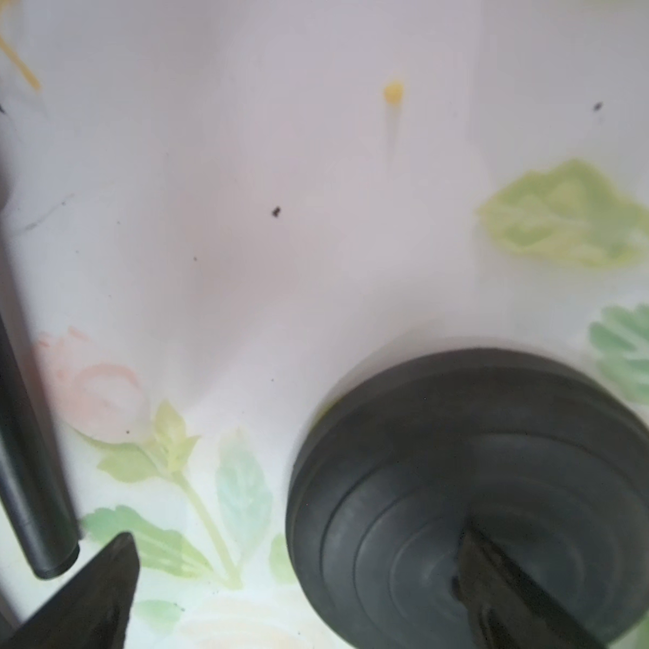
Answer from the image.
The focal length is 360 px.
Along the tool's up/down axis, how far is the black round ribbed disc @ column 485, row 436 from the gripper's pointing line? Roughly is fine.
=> Up by 3 centimeters.
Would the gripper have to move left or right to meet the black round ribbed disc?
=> Right.
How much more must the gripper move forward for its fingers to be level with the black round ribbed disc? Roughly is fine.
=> Around 1 centimeter.
